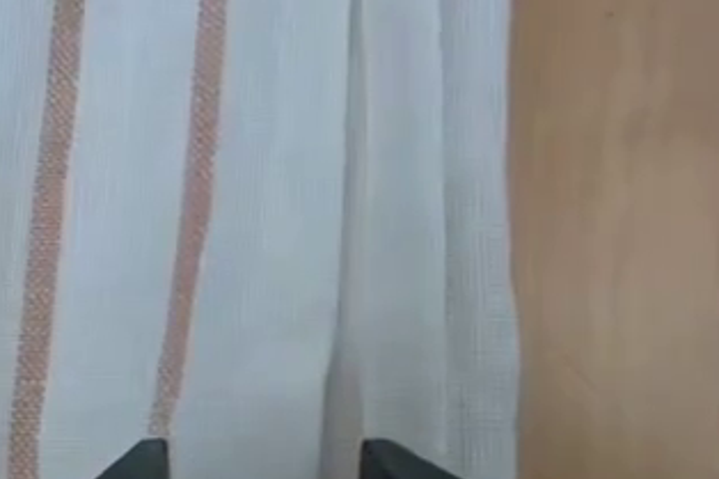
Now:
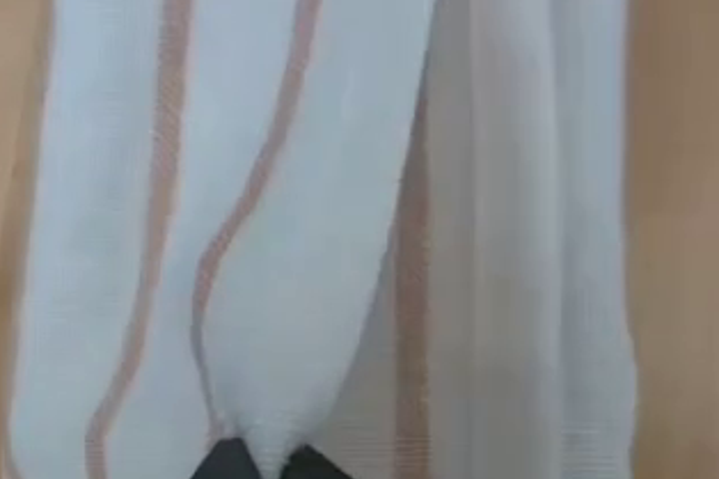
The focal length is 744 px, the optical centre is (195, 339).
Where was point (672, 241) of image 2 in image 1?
[547, 126]
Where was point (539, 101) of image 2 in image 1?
[425, 0]
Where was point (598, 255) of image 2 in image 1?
[480, 143]
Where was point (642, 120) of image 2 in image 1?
[520, 15]
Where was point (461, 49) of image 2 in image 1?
out of view
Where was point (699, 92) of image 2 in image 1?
out of view
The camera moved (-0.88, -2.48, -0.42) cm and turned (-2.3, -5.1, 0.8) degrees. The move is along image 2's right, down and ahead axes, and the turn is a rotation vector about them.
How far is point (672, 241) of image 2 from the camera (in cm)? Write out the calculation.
In image 1: (547, 126)
Lens distortion: small
Corrected for the turn = (547, 126) rotated by (2.3, 5.1, -0.8) degrees = (634, 76)
Shift in y = 76 - 241 = -165 px
Pixels from centre = 76 - 339 = -263 px
Depth = (focal length · move down - pixels from centre · move ahead) / shift = (744 · (-2.48) - (-263) · (-0.42)) / (-165) = (-1845.12 - 110.46) / (-165) = -1955.58 / (-165) = 11.9 cm
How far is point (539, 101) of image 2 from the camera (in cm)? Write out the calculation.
In image 1: (425, 0)
Lens distortion: small
Corrected for the turn = (425, 0) rotated by (2.3, 5.1, -0.8) degrees = (500, -52)
Shift in y = -52 - 101 = -153 px
Pixels from centre = -52 - 339 = -391 px
Depth = (focal length · move down - pixels from centre · move ahead) / shift = (744 · (-2.48) - (-391) · (-0.42)) / (-153) = (-1845.12 - 164.22) / (-153) = -2009.34 / (-153) = 13.1 cm
